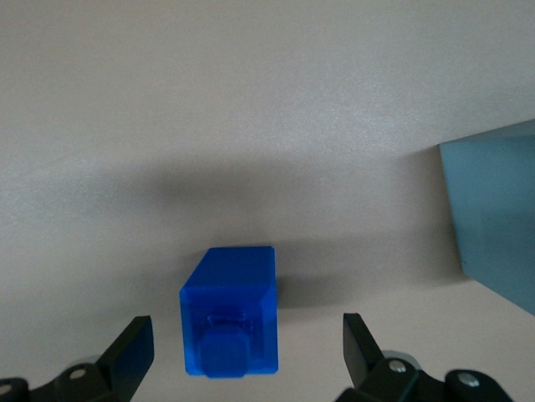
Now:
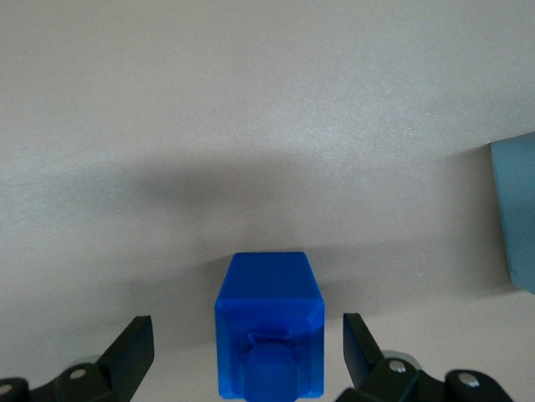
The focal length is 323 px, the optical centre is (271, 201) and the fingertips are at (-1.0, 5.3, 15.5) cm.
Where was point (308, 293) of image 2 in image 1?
[262, 280]
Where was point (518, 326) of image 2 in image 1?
[470, 312]
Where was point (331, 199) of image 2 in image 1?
[294, 198]
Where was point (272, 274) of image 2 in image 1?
[236, 265]
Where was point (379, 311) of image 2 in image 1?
[342, 301]
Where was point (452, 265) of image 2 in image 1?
[408, 257]
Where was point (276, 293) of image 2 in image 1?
[234, 281]
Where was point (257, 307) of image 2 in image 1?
[215, 293]
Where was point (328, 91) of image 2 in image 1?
[288, 99]
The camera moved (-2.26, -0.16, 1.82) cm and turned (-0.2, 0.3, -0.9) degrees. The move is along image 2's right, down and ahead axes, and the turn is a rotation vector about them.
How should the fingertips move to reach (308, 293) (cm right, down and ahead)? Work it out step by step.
Same point in image 1: (262, 280)
Lens distortion: small
Without the rotation = (262, 280) rotated by (0.2, -0.3, 0.9) degrees = (259, 279)
Parallax in x = 259 - 308 = -49 px
Pixels from centre = 259 - 271 = -12 px
Depth = (focal length · move right - pixels from centre · move ahead) / parallax = (323 · (-2.26) - (-12) · 1.82) / (-49) = (-729.98 - (-21.84)) / (-49) = -708.14 / (-49) = 14.5 cm
Right of the camera = (x - centre x) · depth / focal length = (308 - 271) · 14.5 / 323 = 1.7 cm
Down from the camera = (y - centre y) · depth / focal length = (293 - 201) · 14.5 / 323 = 4.1 cm
From the fingertips = (right, down, depth) - fingertips = (1.7, 4.1, 14.5) - (-1.0, 5.3, 15.5) = (2.7, -1.2, -1.0) cm
Between the fingers? maybe
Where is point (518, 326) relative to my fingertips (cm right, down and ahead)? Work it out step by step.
Same point in image 1: (470, 312)
Lens distortion: small
Without the rotation = (470, 312) rotated by (0.2, -0.3, 0.9) degrees = (466, 313)
Parallax in x = 466 - 518 = -52 px
Pixels from centre = 466 - 271 = 195 px
Depth = (focal length · move right - pixels from centre · move ahead) / parallax = (323 · (-2.26) - 195 · 1.82) / (-52) = (-729.98 - 354.9) / (-52) = -1084.88 / (-52) = 20.9 cm
Right of the camera ≈ 16.2 cm
Down from the camera ≈ 8.1 cm
From the fingertips = (right, down, depth) - fingertips = (16.2, 8.1, 20.9) - (-1.0, 5.3, 15.5) = (17.2, 2.8, 5.4) cm
Between the fingers? no
